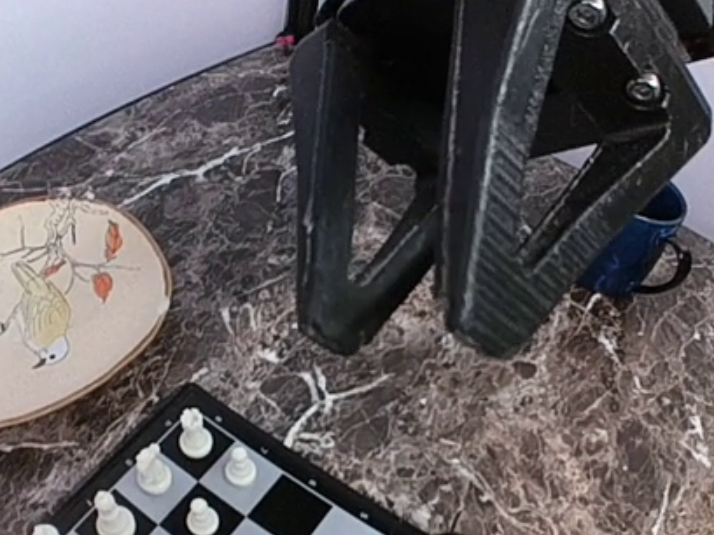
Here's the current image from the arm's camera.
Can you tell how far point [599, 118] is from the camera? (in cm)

11.7

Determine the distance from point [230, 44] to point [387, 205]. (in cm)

36.3

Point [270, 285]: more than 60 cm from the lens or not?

no

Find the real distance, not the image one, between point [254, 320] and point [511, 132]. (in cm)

32.2

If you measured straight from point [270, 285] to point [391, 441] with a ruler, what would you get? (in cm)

14.4

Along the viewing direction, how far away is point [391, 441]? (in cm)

33.8

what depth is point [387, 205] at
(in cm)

50.6

